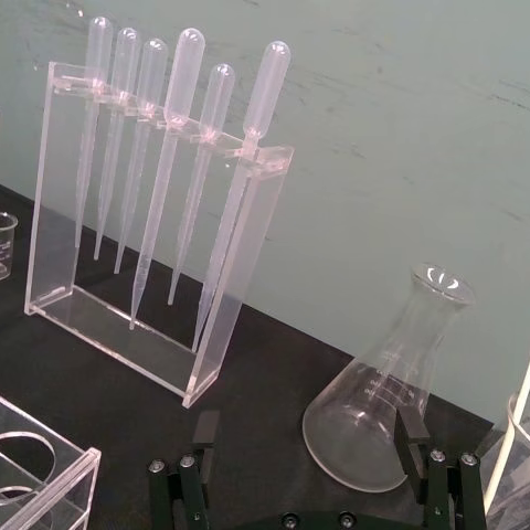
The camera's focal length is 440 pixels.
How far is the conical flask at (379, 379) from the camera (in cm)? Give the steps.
Physical size ≈ 15.6 cm
Endpoints: (340, 482), (425, 263)
Size in the image = √((425 − 340)² + (482 − 263)²) = 235 px
Distance = focal length × physical size / size in the image = 440 × 15.6 / 235 = 29.2 cm
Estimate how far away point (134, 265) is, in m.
0.459
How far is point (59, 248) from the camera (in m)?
0.333
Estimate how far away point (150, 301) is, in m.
0.408
